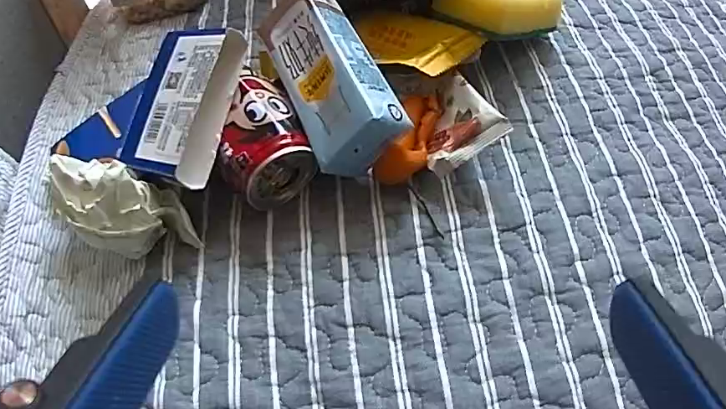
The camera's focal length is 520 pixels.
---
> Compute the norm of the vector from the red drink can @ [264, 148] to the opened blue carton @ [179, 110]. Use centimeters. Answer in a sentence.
Measured point to point, the red drink can @ [264, 148] and the opened blue carton @ [179, 110] are 5.6 cm apart.
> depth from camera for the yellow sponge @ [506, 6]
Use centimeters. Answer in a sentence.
The image puts the yellow sponge @ [506, 6] at a depth of 31.9 cm.
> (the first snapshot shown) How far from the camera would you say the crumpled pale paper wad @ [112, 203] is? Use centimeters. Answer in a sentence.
Looking through the camera, the crumpled pale paper wad @ [112, 203] is about 24.4 cm away.
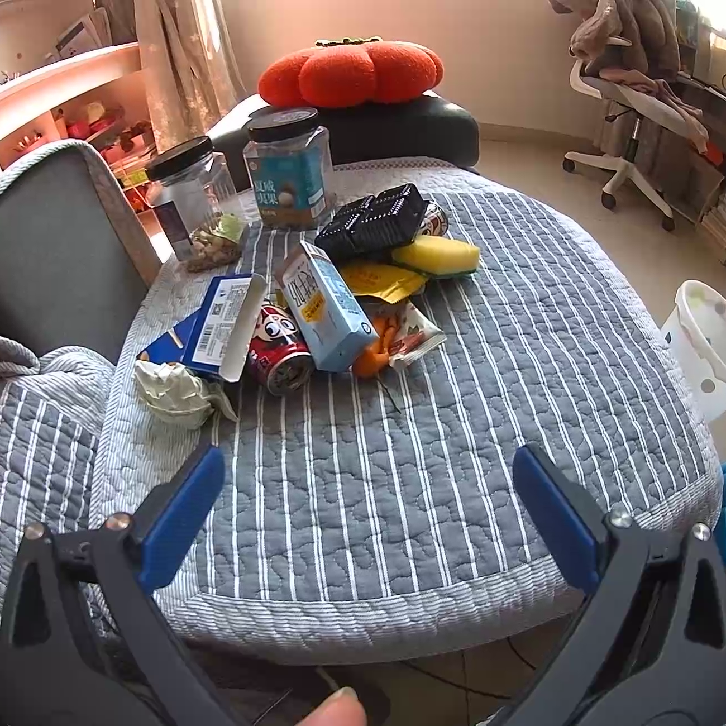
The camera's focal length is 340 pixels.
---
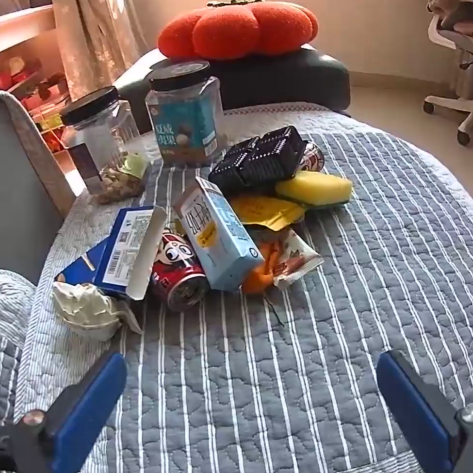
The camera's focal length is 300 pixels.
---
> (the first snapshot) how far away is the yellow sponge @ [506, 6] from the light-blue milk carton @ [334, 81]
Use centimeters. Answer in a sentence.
As the crow flies, the light-blue milk carton @ [334, 81] to the yellow sponge @ [506, 6] is 12.5 cm.
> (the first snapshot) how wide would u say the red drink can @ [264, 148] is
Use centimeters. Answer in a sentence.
To grasp the red drink can @ [264, 148], the gripper must open about 5.3 cm.
